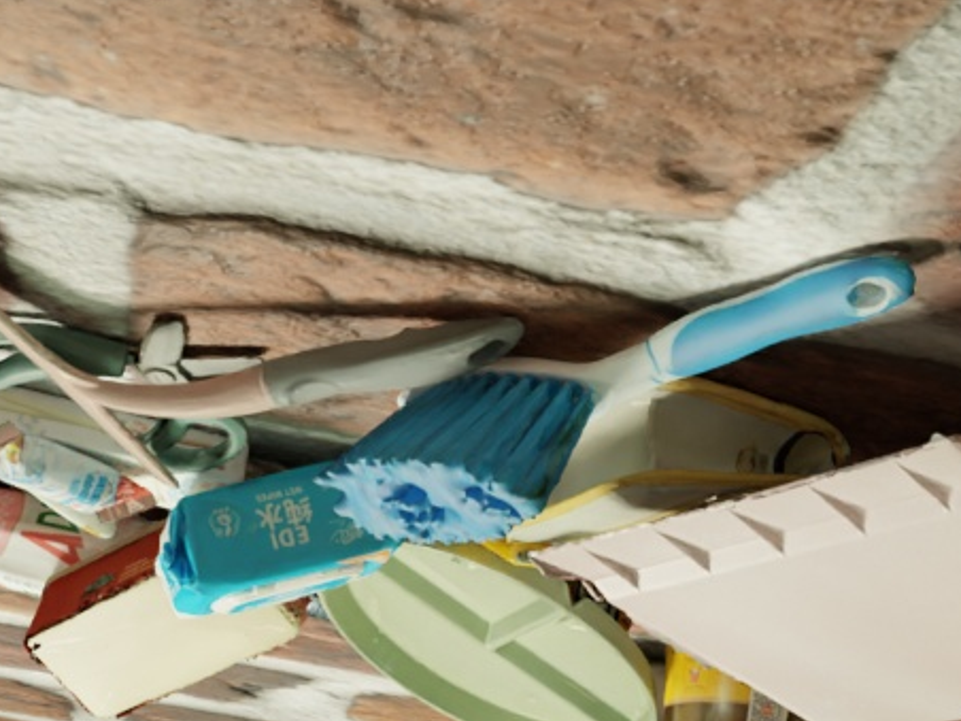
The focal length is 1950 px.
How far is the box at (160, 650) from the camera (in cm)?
117.6
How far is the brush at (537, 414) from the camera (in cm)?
81.2
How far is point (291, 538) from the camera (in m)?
1.03
